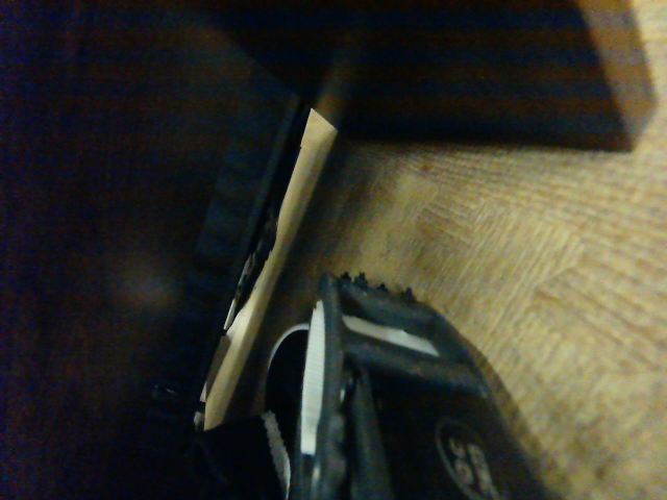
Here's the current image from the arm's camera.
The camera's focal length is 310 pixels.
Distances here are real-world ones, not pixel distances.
Operator: How much distance lies between the spot at pixel (494, 129) and the spot at pixel (652, 91), point to point?
Robot: Approximately 1.3 inches.
Operator: which one is more distant the spot at pixel (494, 129) or the spot at pixel (652, 91)
Robot: The spot at pixel (494, 129).
Operator: Given the spot at pixel (543, 107) and the spot at pixel (423, 140), return the one farther from the camera.
Robot: The spot at pixel (423, 140).
Operator: distance from camera to the spot at pixel (540, 471)?
Robot: Approximately 2.4 inches.
Operator: So how far is the spot at pixel (423, 140) from the spot at pixel (547, 481)?
Robot: Approximately 4.4 inches.
Operator: What's the depth to the spot at pixel (534, 113)?
Robot: Approximately 2.8 inches.
Operator: What's the distance from my viewpoint to the spot at pixel (547, 481)?
Robot: Approximately 2.3 inches.
Operator: What's the length of the vector from the spot at pixel (534, 113) to the spot at pixel (540, 471)?
Robot: Approximately 3.0 inches.
